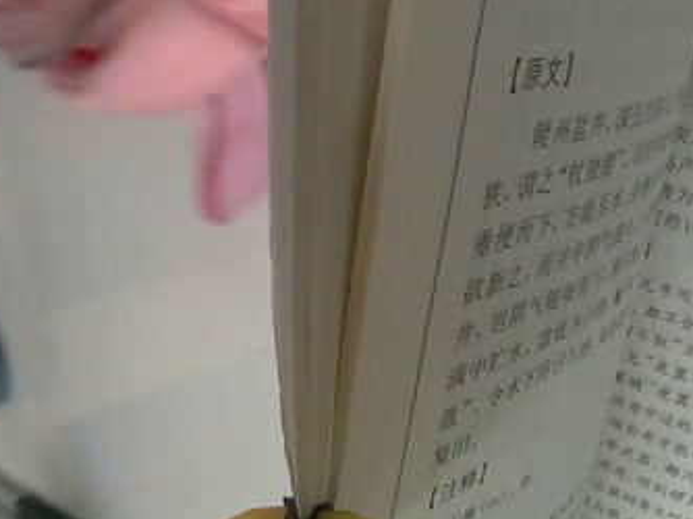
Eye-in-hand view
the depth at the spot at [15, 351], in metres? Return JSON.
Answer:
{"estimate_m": 0.56}
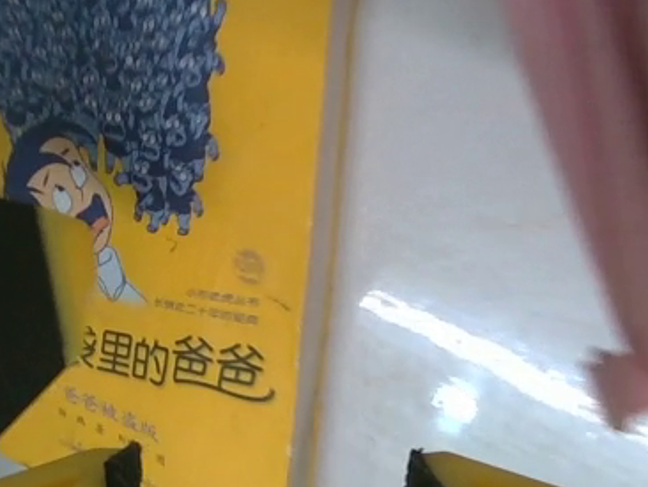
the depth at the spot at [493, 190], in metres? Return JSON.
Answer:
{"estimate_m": 0.16}
